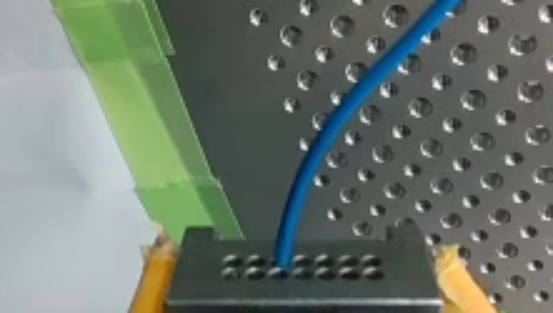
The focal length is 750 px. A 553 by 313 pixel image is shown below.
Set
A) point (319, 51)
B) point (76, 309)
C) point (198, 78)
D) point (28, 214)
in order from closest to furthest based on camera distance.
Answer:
1. point (319, 51)
2. point (198, 78)
3. point (28, 214)
4. point (76, 309)

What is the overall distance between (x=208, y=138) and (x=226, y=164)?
0.015 meters

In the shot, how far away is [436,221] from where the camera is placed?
326mm

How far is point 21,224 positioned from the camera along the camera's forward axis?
401mm

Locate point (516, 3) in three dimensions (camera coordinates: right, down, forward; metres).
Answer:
(0.082, -0.052, 0.257)

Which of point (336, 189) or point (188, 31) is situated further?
point (336, 189)

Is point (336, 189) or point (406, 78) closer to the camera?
point (406, 78)

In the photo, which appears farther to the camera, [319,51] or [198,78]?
[198,78]

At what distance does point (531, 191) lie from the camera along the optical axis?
30.4 centimetres

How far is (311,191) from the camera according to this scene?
33.3 centimetres

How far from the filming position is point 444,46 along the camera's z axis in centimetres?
27.3

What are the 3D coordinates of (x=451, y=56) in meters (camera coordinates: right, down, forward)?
(0.064, -0.037, 0.275)

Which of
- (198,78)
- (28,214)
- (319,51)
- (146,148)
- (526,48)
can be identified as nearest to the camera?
(526,48)

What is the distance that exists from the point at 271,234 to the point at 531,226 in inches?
4.62

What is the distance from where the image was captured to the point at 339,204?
333 mm

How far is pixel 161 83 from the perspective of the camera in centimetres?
31.5

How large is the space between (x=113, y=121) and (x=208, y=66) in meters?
0.058

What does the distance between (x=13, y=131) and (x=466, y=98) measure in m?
0.209

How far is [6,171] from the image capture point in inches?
14.89

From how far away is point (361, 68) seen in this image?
0.287m

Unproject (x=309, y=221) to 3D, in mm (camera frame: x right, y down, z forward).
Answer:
(15, 30, 345)

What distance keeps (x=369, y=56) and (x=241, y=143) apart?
0.073 m
